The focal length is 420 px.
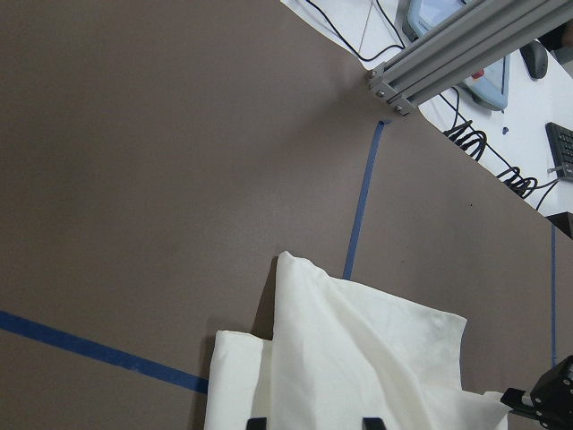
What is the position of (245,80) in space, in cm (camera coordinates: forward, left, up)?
(41.5, 4.1, 13.7)

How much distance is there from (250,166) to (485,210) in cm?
38.3

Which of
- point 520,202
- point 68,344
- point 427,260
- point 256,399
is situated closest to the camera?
point 68,344

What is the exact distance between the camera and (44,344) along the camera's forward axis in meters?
0.270

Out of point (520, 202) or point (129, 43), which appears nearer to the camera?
point (129, 43)

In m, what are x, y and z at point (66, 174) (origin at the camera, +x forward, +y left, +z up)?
(0.303, 0.160, 0.031)

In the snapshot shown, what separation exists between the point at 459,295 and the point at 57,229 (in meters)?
0.449

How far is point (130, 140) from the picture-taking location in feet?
1.100

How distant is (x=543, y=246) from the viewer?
0.665 m

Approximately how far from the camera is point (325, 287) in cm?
40.2

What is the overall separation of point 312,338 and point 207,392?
0.105 m

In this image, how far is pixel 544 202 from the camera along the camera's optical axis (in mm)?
934

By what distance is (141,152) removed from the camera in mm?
338

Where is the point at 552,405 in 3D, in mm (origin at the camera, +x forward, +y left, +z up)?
(350, -225, -159)

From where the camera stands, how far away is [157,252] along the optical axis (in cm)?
32.5

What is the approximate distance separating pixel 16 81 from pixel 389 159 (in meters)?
0.384

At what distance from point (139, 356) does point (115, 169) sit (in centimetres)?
14.2

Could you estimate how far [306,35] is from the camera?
0.481 metres

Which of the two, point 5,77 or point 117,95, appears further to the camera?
point 117,95

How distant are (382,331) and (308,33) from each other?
343mm

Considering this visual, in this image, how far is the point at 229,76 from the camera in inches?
15.98

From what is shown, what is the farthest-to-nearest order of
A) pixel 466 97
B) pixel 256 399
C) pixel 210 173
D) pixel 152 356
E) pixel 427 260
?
pixel 466 97, pixel 427 260, pixel 210 173, pixel 256 399, pixel 152 356

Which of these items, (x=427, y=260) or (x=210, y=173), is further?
(x=427, y=260)
